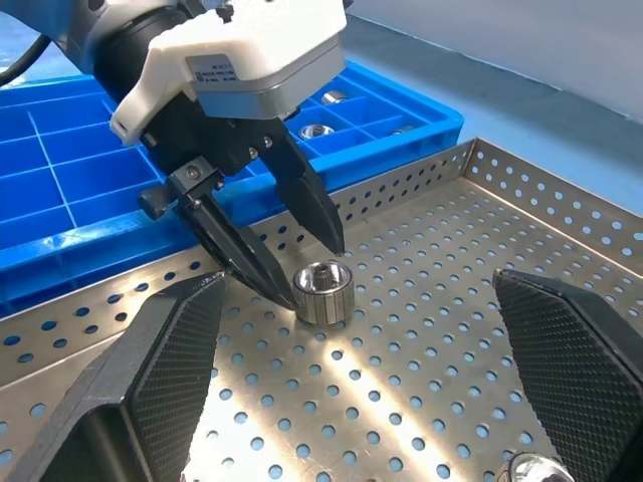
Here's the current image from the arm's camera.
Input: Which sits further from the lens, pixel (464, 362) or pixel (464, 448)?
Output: I'd go with pixel (464, 362).
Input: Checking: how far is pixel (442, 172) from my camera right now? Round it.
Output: I'd estimate 36 cm.
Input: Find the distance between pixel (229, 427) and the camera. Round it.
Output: Maybe 19 cm.
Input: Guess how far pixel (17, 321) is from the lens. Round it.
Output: Around 19 cm.
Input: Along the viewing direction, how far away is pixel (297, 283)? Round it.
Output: 24 cm from the camera.
